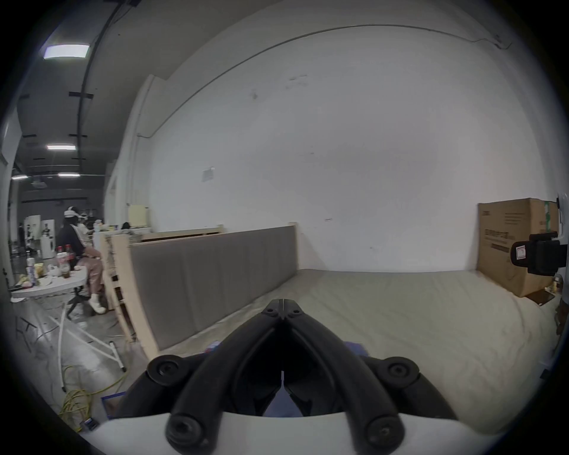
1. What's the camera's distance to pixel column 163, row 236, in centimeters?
Somewhere near 107.0cm.
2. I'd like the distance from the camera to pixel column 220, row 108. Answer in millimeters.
About 1712mm.
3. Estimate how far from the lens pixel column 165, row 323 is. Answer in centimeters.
The camera is 38.4cm from pixel column 165, row 323.
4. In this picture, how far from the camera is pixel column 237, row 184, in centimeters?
That's 163.3cm.
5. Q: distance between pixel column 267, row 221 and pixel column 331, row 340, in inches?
Close to 57.3in.
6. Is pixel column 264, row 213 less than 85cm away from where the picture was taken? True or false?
false
